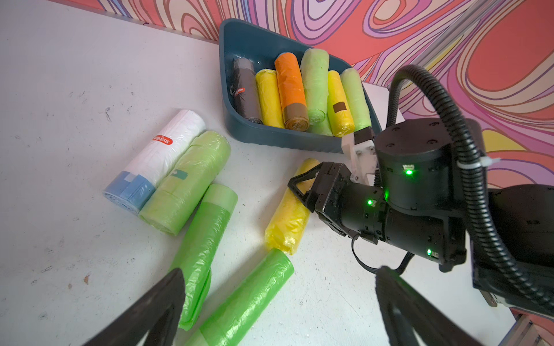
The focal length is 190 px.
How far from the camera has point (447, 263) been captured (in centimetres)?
17.6

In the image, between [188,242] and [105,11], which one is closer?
[188,242]

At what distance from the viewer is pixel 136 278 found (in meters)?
0.216

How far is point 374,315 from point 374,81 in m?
0.697

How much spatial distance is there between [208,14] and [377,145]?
1.479ft

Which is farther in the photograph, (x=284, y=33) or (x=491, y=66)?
(x=491, y=66)

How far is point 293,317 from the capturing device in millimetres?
266

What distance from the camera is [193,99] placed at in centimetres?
34.7

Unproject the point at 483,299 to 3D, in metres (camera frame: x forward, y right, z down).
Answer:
(0.445, 0.471, 0.279)

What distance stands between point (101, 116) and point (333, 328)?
0.436 m

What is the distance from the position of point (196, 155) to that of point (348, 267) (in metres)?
0.299

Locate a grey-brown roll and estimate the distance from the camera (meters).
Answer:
[245, 93], 0.354 meters

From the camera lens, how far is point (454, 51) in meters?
0.603

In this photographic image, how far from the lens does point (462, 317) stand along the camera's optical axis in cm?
39.4

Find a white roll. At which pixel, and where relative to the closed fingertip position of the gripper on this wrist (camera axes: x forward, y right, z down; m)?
[168, 143], offset (0.158, -0.143, -0.082)

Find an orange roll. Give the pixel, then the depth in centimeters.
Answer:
(289, 81), 36.0 centimeters

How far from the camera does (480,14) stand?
0.544m

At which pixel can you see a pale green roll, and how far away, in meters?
[188,180], 0.237 meters

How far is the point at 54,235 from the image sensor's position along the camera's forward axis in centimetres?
20.3

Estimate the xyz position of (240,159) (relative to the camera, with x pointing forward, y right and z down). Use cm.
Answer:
(33.6, -6.5, -1.6)
